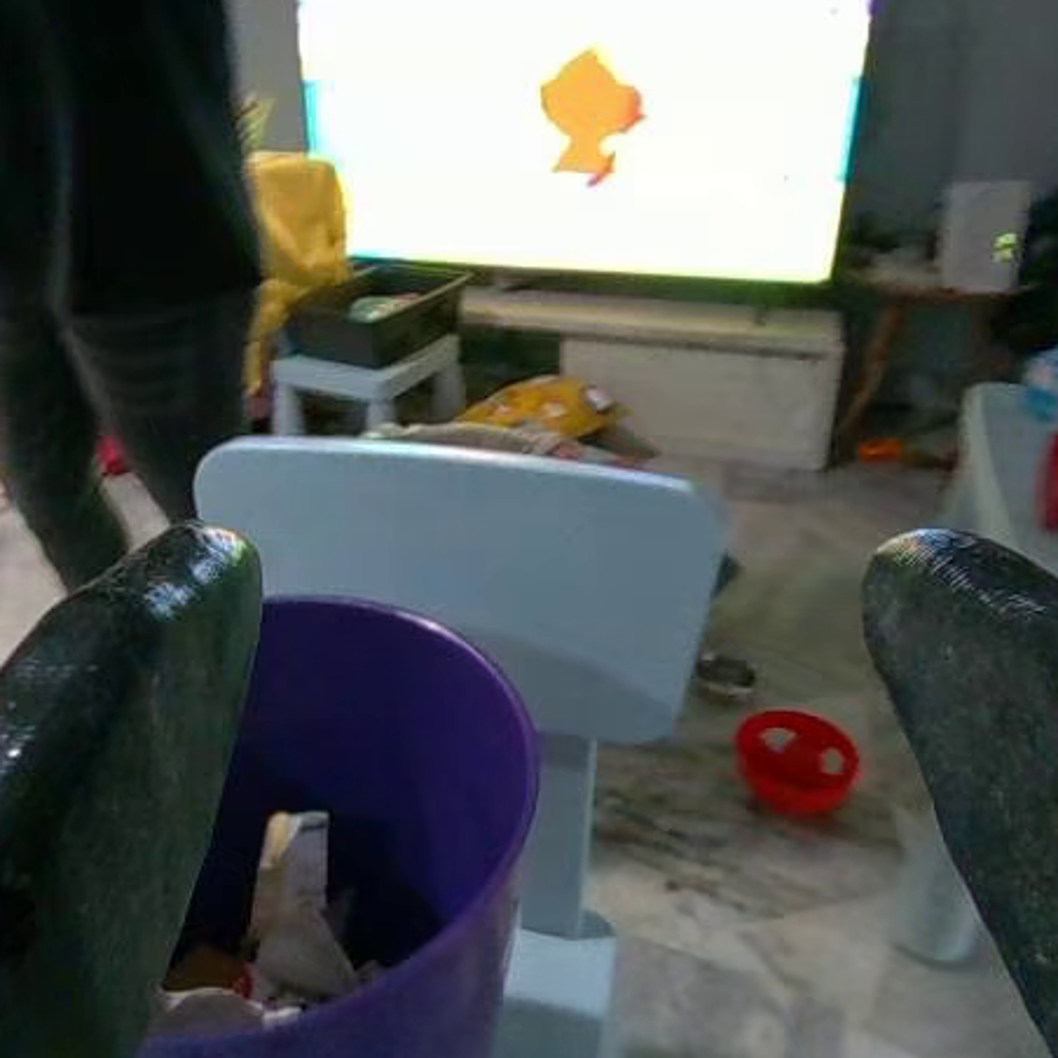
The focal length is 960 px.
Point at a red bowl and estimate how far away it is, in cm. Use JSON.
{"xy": [797, 757], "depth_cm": 120.8}
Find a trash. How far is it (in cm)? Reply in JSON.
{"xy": [282, 923], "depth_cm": 56.5}
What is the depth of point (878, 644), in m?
0.103
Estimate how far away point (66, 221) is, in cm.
85.8
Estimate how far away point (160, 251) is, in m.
0.875
